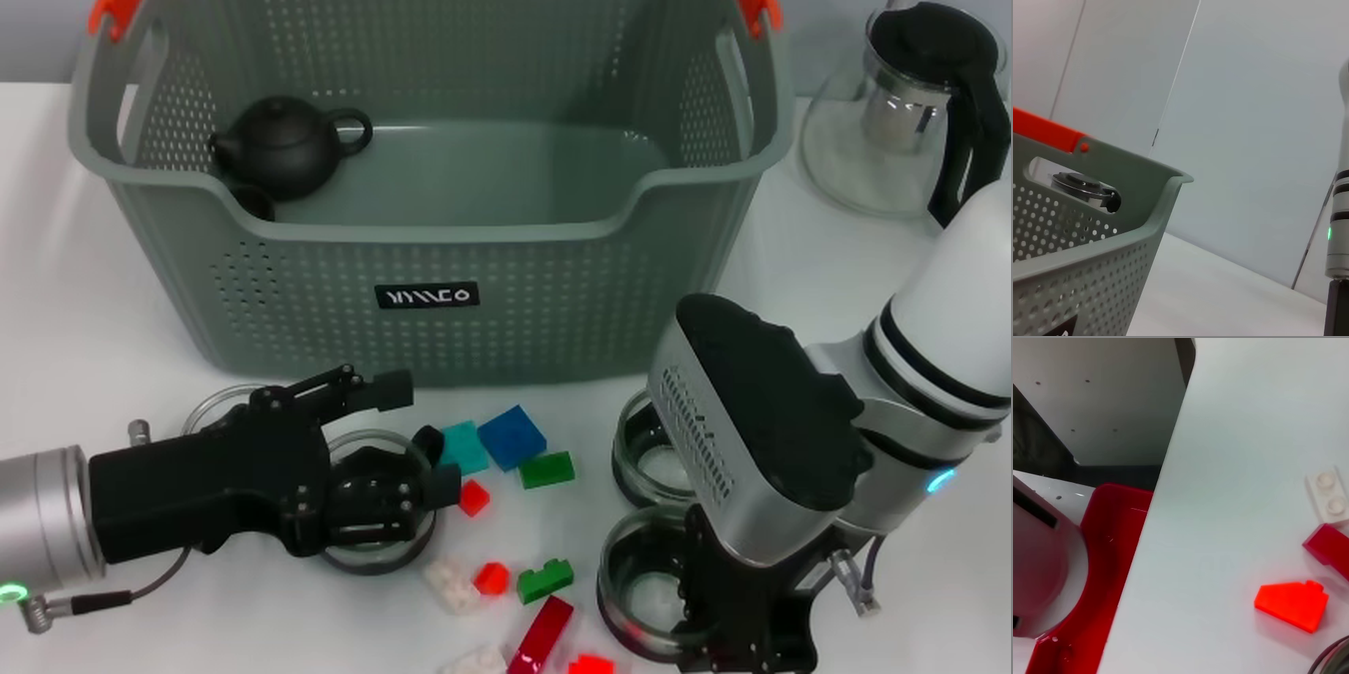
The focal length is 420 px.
distance camera to point (1233, 473) - 24.6 centimeters
far object point (1123, 439) vs point (1221, 500) - point (1123, 439)
distance from point (1186, 422) to point (1233, 473) - 4.7 centimeters
depth excess of point (1113, 417) over point (1186, 422) - 61.6 centimeters
depth reading for point (1098, 363) - 72.2 centimeters
measured depth of point (1046, 466) - 113.7 centimeters
measured distance point (1046, 466) to point (1221, 500) - 97.7 centimeters
